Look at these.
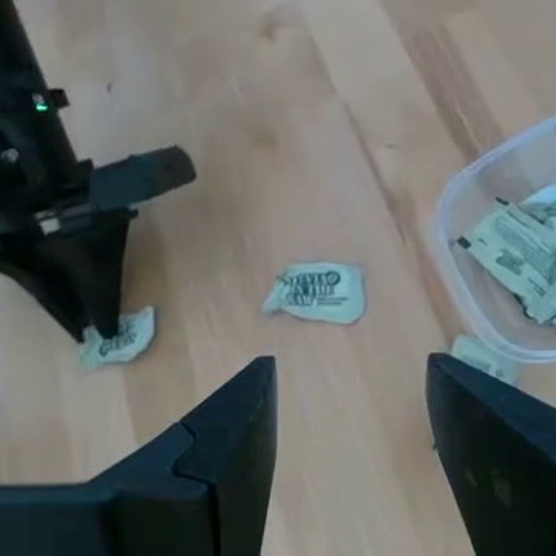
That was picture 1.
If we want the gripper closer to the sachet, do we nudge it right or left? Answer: left
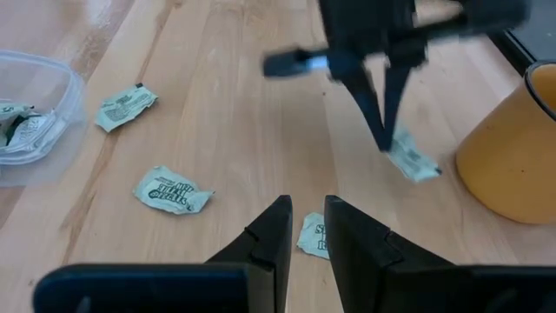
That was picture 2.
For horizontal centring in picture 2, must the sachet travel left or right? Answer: left
